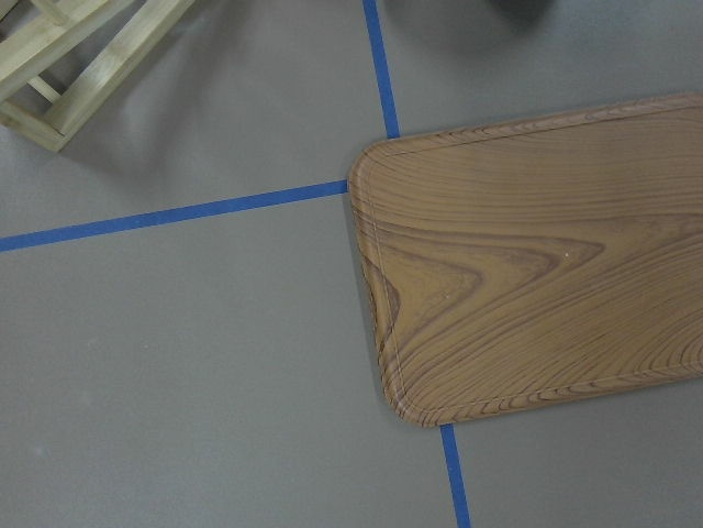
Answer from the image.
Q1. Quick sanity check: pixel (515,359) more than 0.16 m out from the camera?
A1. yes

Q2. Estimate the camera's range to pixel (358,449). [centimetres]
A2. Depth: 38.2 cm.

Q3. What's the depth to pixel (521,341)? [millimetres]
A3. Close to 378 mm.

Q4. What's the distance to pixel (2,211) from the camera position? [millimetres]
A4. Roughly 380 mm from the viewpoint.

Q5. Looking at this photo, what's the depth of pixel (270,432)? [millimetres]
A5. 381 mm or so.

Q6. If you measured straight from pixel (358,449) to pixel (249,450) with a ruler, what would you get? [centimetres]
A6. Around 8.1 cm, point to point.

